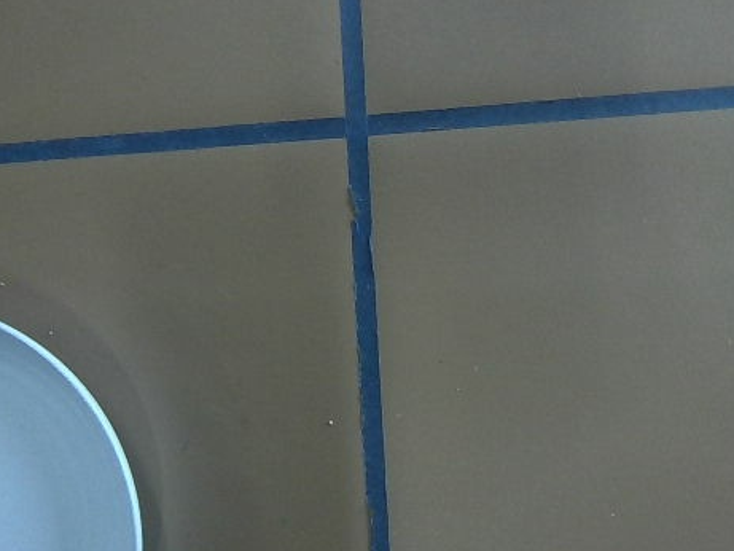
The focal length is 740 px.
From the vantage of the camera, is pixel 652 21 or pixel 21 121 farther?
pixel 21 121

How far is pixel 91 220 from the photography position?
0.367 metres

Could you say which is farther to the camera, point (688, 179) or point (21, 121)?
point (21, 121)

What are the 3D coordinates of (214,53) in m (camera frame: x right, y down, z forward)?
(-0.075, -0.109, 0.359)

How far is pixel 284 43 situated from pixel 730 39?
0.685 feet

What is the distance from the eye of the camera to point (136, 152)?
1.195 ft

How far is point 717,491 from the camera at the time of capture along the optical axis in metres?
0.342

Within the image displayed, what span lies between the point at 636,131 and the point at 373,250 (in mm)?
135

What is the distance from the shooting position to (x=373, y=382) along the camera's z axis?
14.02 inches

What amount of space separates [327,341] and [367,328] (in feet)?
0.067

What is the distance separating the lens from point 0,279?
37.3cm

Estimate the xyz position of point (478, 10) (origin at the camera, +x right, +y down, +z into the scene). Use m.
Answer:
(0.053, -0.126, 0.347)

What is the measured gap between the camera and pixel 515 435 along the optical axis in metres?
0.350

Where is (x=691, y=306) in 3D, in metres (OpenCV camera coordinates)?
(0.151, 0.014, 0.341)

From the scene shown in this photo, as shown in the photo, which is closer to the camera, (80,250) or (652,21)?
(652,21)

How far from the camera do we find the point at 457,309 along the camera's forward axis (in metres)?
0.351

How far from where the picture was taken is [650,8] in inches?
13.35

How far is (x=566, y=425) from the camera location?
1.141 ft

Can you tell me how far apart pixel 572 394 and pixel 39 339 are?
264 millimetres

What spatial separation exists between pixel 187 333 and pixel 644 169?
0.232 m

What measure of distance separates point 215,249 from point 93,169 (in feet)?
0.243
